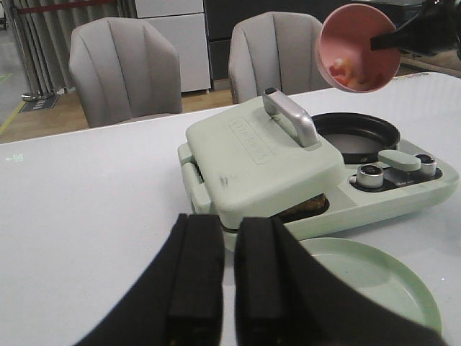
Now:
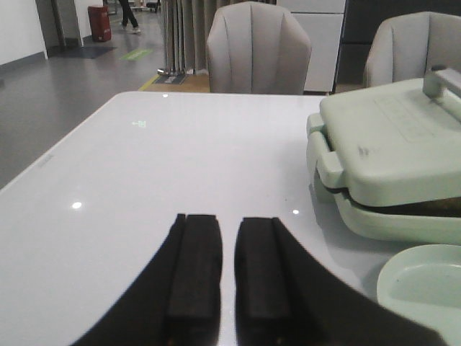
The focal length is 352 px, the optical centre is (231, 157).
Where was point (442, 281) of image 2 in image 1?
hidden
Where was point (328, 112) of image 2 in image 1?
[194, 141]
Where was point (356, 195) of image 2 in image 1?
[225, 222]
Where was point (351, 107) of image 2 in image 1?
[211, 134]
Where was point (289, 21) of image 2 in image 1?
[152, 33]
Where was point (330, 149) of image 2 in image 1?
[201, 178]
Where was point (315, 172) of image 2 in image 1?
[191, 204]
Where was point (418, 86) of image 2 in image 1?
[260, 104]
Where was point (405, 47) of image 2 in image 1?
[258, 48]
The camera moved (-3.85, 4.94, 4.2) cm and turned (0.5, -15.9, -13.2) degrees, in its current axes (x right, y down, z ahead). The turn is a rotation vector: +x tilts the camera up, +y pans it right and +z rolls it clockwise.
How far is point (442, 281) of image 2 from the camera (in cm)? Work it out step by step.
In image 1: hidden, so can't triangulate
Depth by eye ≈ 34.2 cm
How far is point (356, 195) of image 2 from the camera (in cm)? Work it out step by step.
In image 1: (225, 222)
Lens distortion: small
With the camera's turn undone = (225, 222) rotated by (-0.5, 15.9, 13.2) degrees = (308, 235)
Shift in x = 308 - 356 = -48 px
Pixels from centre = 308 - 231 = 77 px
Depth = (focal length * move right - pixels from centre * move ahead) / shift = (352 * (-3.85) - 77 * 4.2) / (-48) = (-1355.2 - 323.4) / (-48) = -1678.6 / (-48) = 35.0 cm
